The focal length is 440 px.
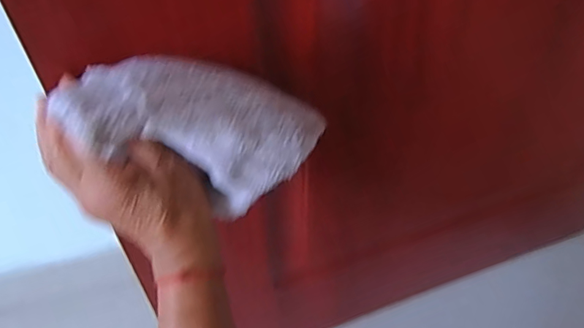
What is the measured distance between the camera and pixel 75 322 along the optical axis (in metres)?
0.898

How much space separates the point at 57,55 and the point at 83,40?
0.062 ft

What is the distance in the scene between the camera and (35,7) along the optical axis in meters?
0.256

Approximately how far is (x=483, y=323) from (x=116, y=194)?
2.298 feet

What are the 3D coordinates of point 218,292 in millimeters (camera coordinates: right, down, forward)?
(-51, 89, 308)

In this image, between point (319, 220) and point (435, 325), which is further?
point (435, 325)

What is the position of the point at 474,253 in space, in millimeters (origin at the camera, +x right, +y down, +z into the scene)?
(303, 149, 736)

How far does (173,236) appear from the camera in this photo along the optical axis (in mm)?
282

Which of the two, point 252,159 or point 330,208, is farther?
point 330,208

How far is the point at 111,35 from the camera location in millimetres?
280

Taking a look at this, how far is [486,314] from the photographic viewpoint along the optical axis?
0.762 metres

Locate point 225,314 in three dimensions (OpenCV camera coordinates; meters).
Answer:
(-0.047, 0.106, 0.312)

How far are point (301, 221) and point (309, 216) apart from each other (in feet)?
0.039

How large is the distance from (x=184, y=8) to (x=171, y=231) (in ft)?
0.469

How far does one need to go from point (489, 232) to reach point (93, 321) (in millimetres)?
796

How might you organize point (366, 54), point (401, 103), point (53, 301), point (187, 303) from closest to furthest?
point (187, 303) < point (366, 54) < point (401, 103) < point (53, 301)

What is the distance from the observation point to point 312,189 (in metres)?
0.480

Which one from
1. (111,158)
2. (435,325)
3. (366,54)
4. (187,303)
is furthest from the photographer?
(435,325)

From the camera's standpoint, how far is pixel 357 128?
17.44 inches

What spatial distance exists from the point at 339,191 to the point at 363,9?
221mm

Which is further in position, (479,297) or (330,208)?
(479,297)

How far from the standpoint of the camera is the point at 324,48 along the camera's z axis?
35.9 cm

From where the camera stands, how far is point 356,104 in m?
0.416
